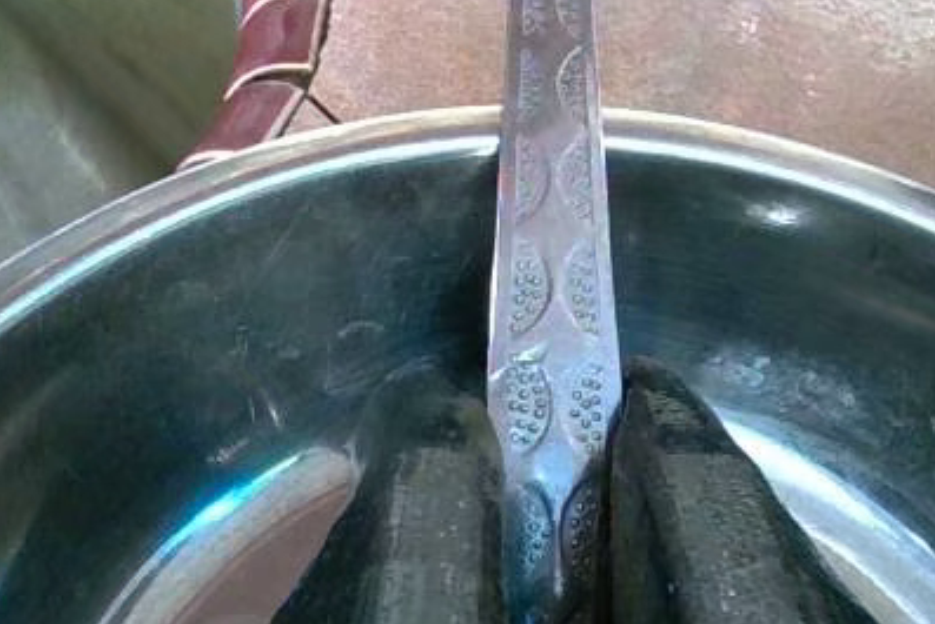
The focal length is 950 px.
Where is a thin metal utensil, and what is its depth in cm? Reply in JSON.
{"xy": [556, 361], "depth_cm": 9.5}
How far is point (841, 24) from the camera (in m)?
0.165
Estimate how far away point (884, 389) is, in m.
0.111
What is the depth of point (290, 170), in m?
0.101
